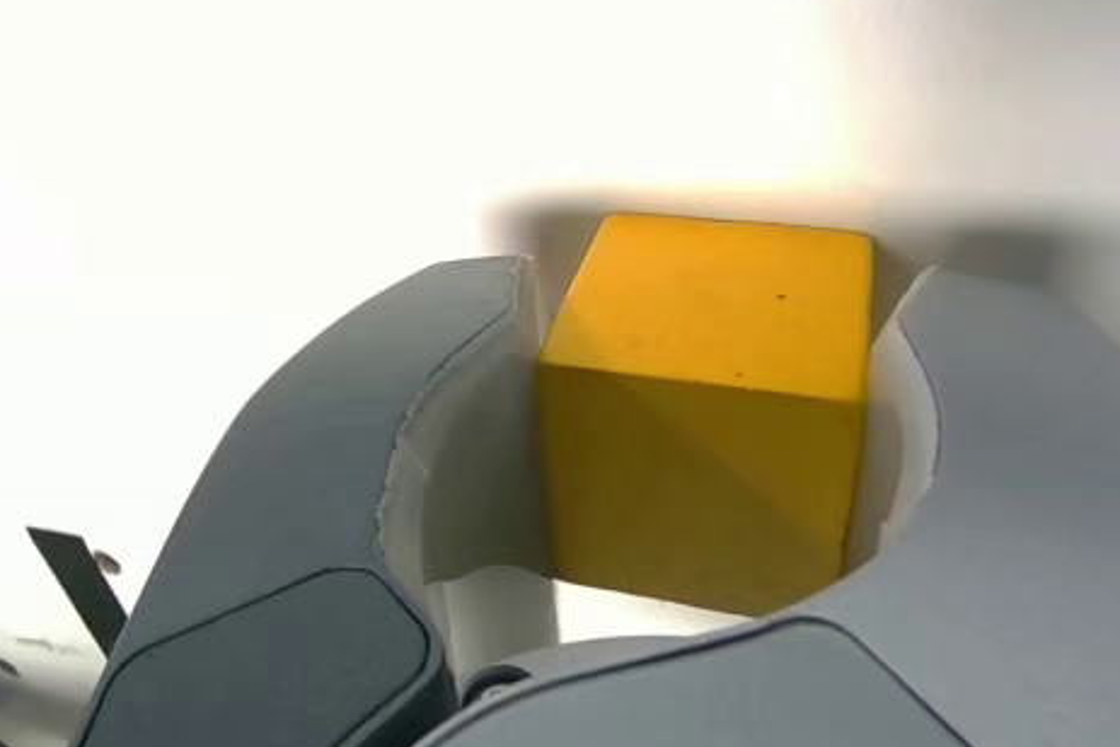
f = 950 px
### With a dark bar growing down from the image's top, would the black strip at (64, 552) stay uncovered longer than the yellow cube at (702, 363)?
Yes.

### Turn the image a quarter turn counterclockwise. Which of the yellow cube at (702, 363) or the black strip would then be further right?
The black strip.

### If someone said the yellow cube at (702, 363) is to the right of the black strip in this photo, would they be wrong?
No.

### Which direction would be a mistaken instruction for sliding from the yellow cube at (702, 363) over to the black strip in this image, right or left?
Right.

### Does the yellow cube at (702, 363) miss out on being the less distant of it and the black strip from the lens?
No.

